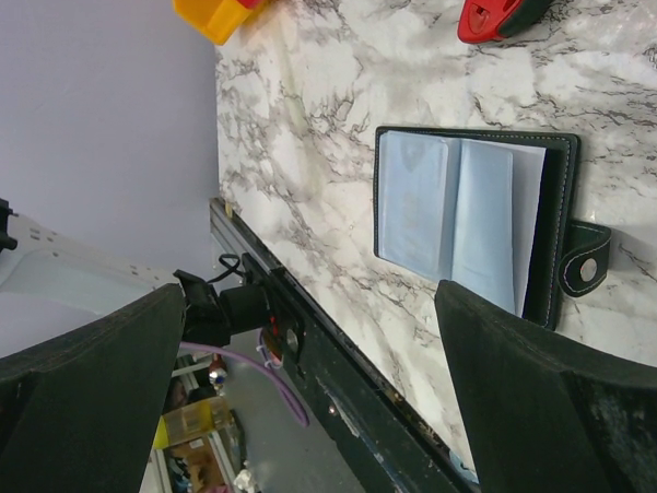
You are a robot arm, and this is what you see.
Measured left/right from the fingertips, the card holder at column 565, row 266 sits 0.108 m right.
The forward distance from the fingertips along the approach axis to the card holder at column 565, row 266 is 0.024 m.
